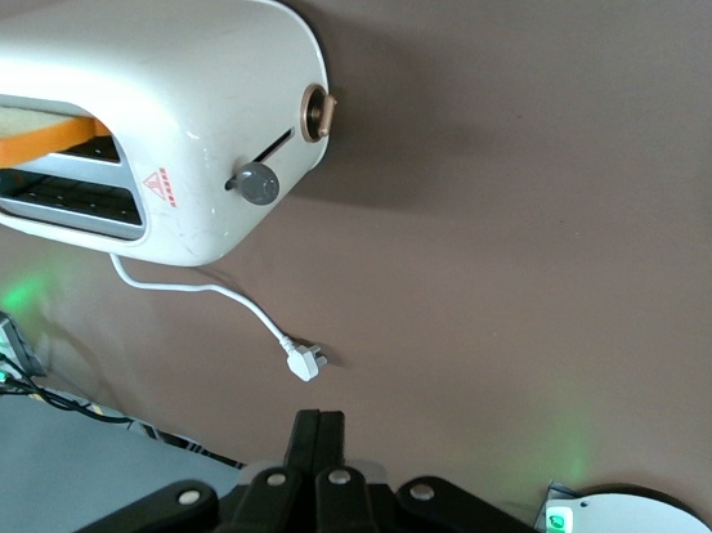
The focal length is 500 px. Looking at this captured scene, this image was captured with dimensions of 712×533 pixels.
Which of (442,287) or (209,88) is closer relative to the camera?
(209,88)

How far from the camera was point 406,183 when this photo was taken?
0.40 meters

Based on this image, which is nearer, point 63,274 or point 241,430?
point 63,274

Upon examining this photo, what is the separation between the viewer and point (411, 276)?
0.45 meters

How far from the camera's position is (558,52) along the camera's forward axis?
0.992 ft

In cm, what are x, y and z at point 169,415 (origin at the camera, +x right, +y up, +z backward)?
(-30.6, -24.4, -81.6)

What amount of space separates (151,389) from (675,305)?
0.72 m

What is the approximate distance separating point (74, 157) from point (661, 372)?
468mm

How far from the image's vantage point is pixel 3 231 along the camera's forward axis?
66.3 cm

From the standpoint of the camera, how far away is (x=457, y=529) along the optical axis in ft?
0.30

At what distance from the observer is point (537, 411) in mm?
500

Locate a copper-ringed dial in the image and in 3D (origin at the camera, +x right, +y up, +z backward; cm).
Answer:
(317, 112), at (-2.6, 10.6, -33.8)

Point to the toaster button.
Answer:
(255,183)

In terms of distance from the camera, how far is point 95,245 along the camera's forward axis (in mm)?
318

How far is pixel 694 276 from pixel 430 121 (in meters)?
0.22

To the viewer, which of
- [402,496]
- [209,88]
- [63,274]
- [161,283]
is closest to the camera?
[402,496]

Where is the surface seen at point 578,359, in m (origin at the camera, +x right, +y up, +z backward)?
(0.198, -0.083, -0.442)

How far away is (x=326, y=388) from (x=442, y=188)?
31.9 centimetres

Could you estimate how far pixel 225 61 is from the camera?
266 mm

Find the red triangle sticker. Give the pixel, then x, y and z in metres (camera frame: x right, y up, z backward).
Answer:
(161, 183), at (-0.103, 0.044, -0.261)
